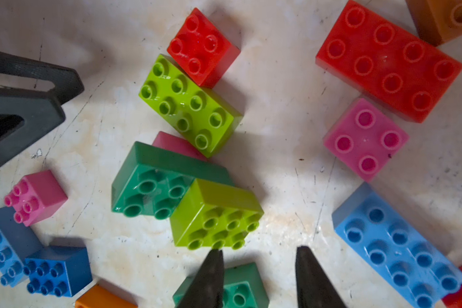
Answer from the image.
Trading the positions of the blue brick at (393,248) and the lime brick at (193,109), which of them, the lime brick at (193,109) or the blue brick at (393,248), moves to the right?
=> the lime brick
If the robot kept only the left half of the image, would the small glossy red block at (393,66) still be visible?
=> no
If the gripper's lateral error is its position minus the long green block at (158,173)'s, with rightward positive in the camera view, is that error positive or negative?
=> positive
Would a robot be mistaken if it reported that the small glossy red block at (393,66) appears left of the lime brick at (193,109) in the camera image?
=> yes
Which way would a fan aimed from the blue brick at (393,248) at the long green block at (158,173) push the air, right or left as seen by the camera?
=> left
